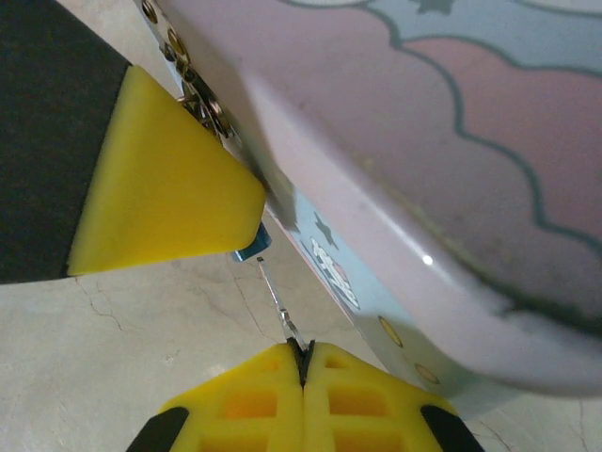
For this image, determine the depth of the key. I need it in cm.
About 16.4 cm.

